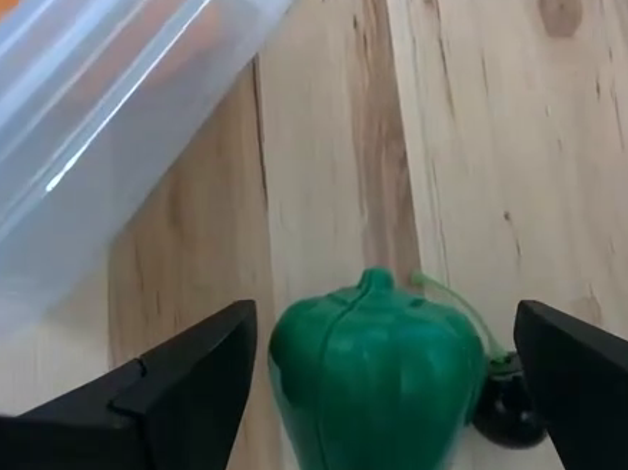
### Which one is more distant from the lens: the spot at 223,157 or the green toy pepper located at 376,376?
The spot at 223,157.

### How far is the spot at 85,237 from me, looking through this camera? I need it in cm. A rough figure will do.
About 13cm.

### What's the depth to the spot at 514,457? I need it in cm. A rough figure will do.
About 13cm.

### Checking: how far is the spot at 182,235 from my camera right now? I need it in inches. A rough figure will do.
About 5in.

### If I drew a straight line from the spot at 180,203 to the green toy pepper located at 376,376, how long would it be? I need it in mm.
About 83mm.

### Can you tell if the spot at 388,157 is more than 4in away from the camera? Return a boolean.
True

